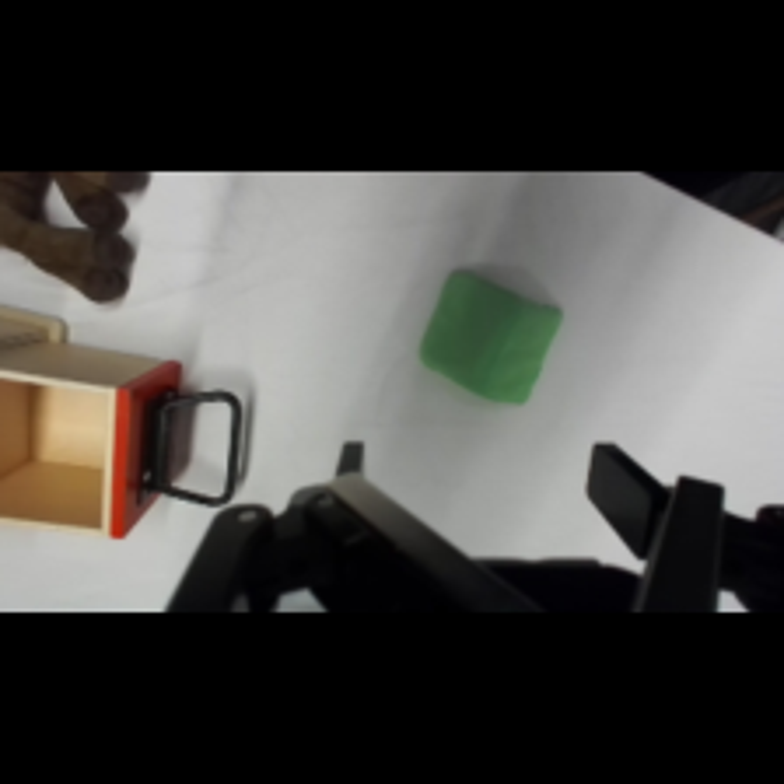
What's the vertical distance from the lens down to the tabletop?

It's 354 millimeters up.

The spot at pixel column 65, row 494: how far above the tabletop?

It's 49 millimeters up.

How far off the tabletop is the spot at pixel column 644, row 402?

Its height is 0 millimeters.

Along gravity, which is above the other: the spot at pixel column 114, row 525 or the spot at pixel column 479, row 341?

The spot at pixel column 114, row 525 is higher.

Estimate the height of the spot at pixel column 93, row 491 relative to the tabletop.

It's 40 millimeters up.

